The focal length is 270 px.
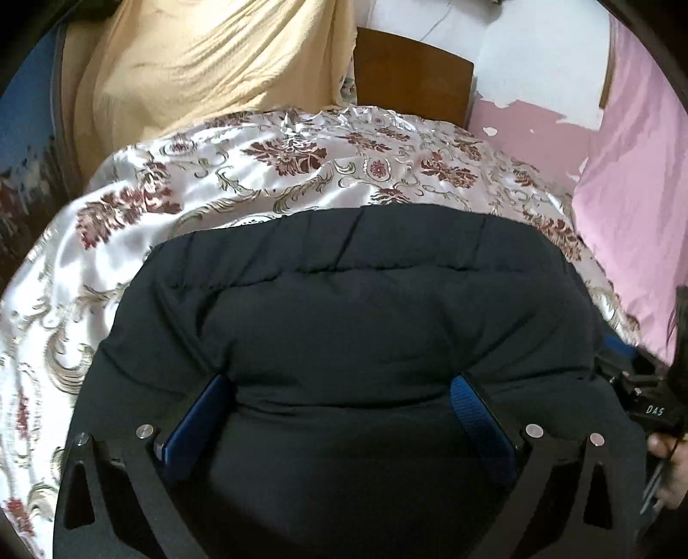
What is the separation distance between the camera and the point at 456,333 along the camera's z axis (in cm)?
12.7

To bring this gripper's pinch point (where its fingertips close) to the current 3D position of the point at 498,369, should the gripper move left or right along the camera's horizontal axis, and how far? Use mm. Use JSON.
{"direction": "right", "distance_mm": 80}

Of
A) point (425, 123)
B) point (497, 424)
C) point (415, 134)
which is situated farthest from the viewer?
point (425, 123)

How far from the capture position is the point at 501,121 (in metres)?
0.973

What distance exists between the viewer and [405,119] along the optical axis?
1020mm

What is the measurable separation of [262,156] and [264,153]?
0.017m

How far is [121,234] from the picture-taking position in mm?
198

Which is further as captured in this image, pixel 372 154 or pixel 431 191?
pixel 372 154

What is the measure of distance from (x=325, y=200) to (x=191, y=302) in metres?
0.272

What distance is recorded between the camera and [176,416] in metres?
0.071

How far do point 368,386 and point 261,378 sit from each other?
4.8 centimetres

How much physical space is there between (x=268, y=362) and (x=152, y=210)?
255mm

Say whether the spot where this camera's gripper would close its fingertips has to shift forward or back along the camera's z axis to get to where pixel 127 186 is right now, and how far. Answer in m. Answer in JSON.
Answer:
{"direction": "forward", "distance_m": 0.113}

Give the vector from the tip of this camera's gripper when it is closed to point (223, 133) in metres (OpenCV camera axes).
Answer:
(-0.241, -0.377, 0.301)

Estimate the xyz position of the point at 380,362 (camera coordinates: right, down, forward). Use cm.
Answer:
(1.9, 2.9, 11.9)

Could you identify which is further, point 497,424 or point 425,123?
point 425,123

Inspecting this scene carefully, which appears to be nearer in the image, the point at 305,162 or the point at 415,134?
the point at 305,162

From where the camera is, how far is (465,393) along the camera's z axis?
3.86 inches

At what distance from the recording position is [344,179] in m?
0.396

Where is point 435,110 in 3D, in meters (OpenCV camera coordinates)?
(0.530, -1.054, 1.134)

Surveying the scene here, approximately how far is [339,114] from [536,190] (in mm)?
789

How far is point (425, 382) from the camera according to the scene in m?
0.116

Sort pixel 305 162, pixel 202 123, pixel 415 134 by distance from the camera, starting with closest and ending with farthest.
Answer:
pixel 305 162, pixel 202 123, pixel 415 134

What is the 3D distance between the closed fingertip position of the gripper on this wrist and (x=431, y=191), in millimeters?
414

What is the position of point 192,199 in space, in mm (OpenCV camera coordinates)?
(-187, -126, 280)

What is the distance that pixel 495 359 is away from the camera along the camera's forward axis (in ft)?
0.386
